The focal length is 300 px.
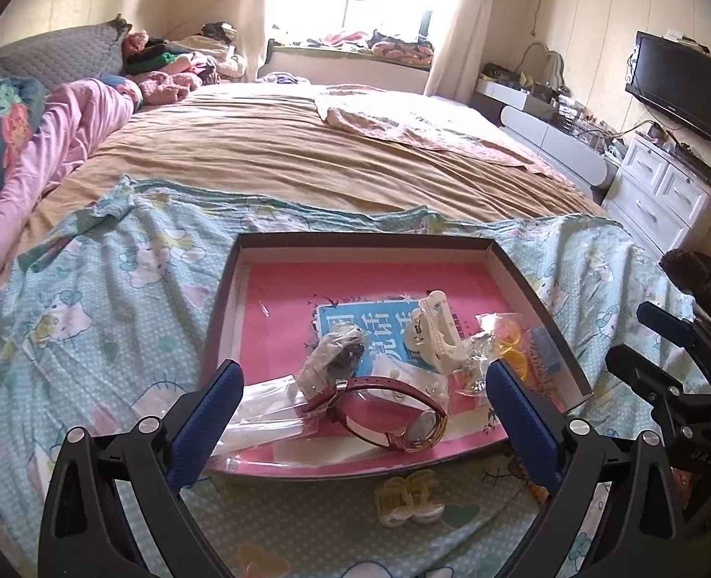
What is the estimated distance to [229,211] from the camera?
1.240 ft

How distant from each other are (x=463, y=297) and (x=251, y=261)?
0.23m

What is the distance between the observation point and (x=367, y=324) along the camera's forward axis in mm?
267

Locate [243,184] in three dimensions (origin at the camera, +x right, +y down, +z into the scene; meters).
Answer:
(-0.183, -0.168, 0.443)

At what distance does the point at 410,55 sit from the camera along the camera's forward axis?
2078 millimetres

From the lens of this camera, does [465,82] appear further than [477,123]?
Yes

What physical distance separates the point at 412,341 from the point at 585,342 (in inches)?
9.33

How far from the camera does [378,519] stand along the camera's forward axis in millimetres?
146

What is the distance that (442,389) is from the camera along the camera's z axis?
217 millimetres

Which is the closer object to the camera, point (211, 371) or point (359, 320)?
point (211, 371)

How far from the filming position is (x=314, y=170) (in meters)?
0.51

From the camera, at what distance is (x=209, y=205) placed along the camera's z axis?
0.39m

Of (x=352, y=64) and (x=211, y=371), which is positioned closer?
(x=211, y=371)

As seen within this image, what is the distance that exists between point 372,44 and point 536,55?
156.6 centimetres

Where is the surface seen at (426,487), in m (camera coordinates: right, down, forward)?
(0.043, 0.122, 0.151)

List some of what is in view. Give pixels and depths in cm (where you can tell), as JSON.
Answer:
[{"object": "blue printed card", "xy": [364, 332], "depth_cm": 22.0}, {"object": "gold case", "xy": [423, 430], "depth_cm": 18.7}, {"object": "pale yellow translucent hair clip", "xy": [407, 500], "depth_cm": 14.5}, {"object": "pale blue cartoon-cat bedsheet", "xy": [96, 313]}, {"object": "pink floor", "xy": [286, 288], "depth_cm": 28.9}]

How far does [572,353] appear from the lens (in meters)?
0.22

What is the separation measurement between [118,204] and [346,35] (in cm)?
293.7
